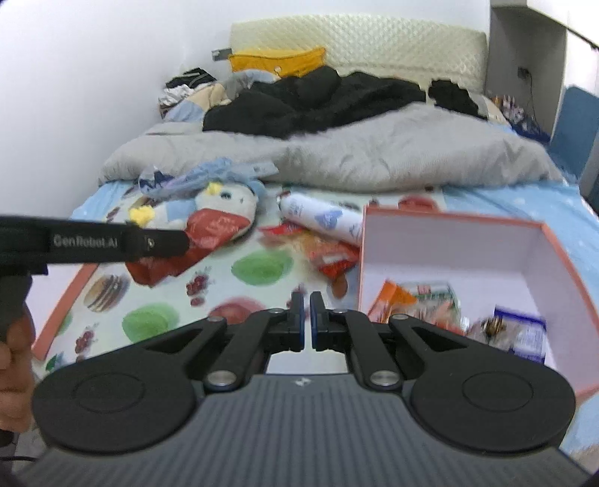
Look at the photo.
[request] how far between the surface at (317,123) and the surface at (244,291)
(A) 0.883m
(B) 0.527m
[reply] B
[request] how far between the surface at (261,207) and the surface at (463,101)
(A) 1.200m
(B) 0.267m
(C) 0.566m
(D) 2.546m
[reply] A
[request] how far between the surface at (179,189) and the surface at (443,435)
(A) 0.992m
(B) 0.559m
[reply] B
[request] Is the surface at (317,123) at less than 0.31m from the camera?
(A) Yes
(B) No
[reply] B
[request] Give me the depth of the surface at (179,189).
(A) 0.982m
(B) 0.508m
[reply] B
